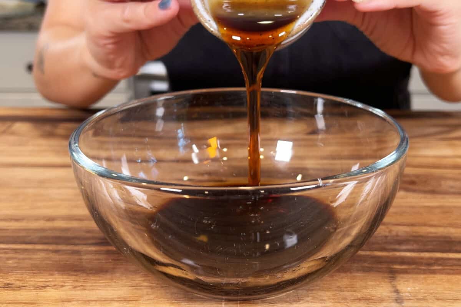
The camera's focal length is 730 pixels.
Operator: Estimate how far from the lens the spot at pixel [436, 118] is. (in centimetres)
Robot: 70.3 cm.
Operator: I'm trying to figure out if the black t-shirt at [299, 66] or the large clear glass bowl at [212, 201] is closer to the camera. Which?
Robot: The large clear glass bowl.
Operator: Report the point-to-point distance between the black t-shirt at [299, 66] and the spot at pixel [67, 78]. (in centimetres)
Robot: 27.5 cm.
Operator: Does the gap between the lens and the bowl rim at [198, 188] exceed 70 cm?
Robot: Nope.
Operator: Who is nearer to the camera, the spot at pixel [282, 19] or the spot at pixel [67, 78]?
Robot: The spot at pixel [282, 19].
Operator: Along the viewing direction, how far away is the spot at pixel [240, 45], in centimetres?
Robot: 52.0 cm.
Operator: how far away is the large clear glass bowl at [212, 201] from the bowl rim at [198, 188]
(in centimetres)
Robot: 1.1 cm.
